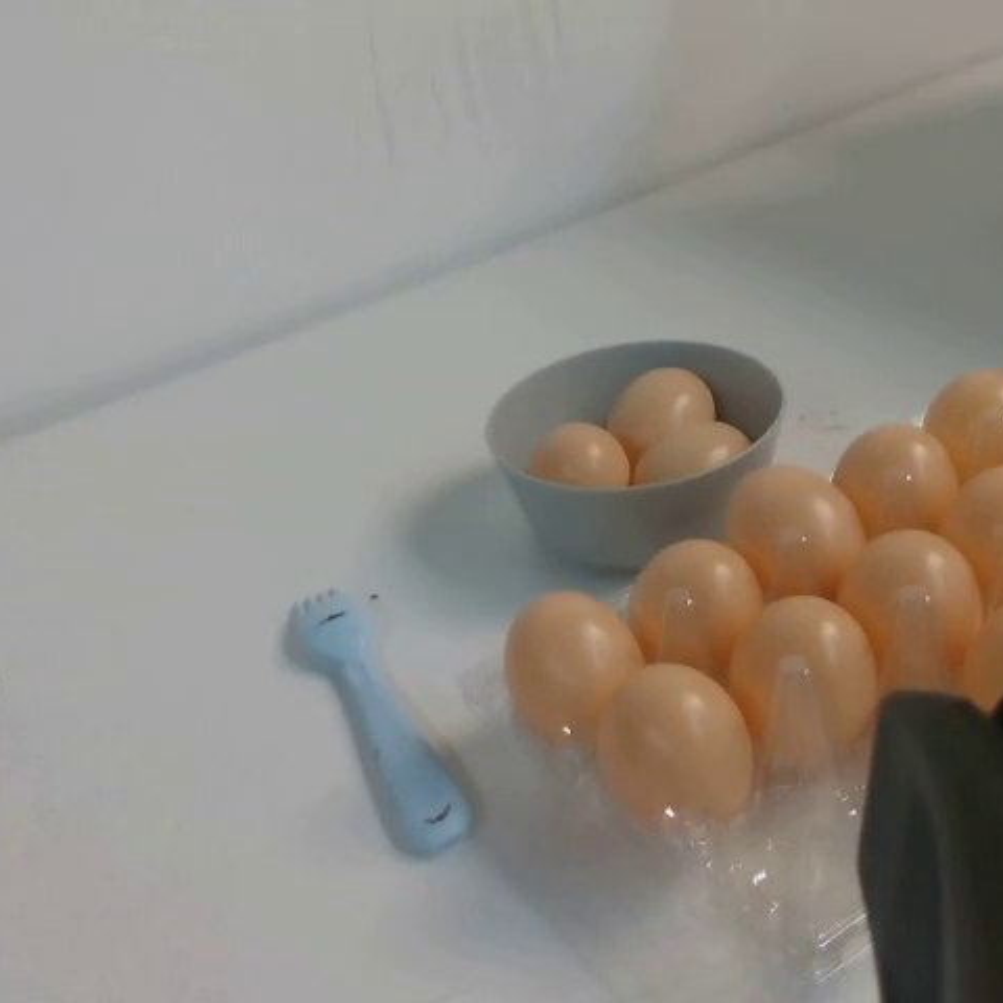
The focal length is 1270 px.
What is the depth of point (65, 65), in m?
0.698
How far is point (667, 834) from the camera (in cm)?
36.5
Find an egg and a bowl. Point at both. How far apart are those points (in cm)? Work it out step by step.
Egg: at (571, 652), depth ~ 39.1 cm
Bowl: at (600, 527), depth ~ 50.1 cm
Offset in the image plane ~ 4.1 cm
Depth offset = 50.1 - 39.1 = 11.0 cm
Distance = sqrt(offset in the image plane**2 + depth offset**2) = sqrt(4.1**2 + 11.0**2) = 11.7 cm
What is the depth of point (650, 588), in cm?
41.2
